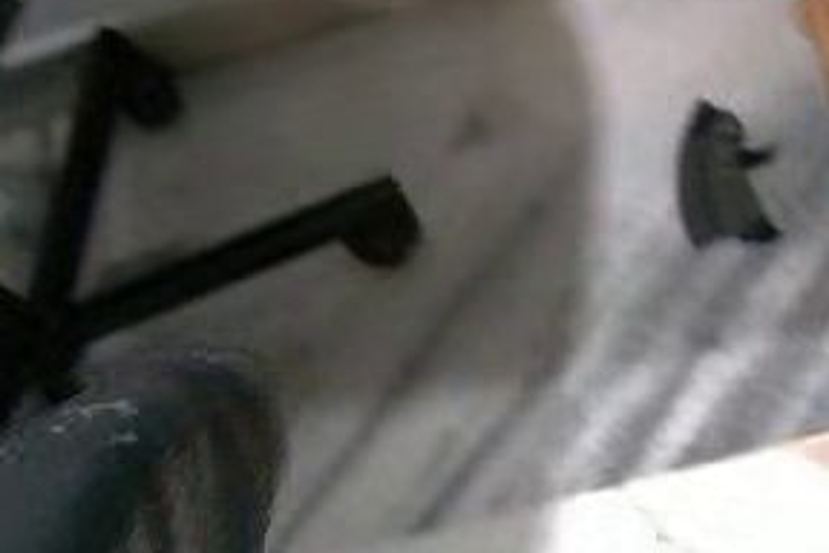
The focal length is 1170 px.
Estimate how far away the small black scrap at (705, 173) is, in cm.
88.5
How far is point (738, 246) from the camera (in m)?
0.871
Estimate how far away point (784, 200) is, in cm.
87.5
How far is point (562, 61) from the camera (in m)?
0.976
